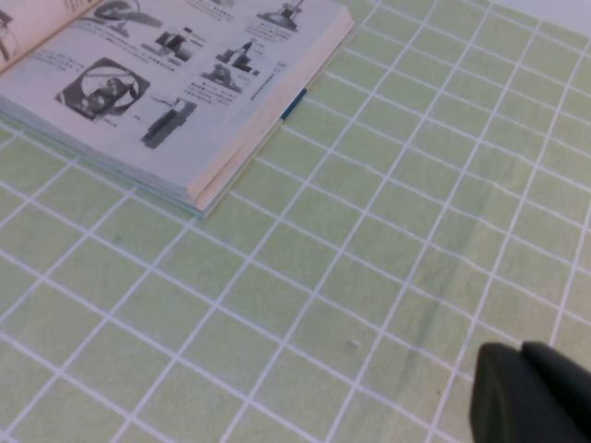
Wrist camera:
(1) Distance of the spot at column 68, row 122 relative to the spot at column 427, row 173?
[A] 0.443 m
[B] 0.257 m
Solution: B
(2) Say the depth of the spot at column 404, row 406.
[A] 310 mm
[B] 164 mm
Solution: A
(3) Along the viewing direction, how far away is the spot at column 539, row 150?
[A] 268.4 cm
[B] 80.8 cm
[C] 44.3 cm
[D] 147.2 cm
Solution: C
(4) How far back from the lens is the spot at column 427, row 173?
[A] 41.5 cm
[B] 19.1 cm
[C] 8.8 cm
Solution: A
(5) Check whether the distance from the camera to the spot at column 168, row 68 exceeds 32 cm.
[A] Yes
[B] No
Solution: A
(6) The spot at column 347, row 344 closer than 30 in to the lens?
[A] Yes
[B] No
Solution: A
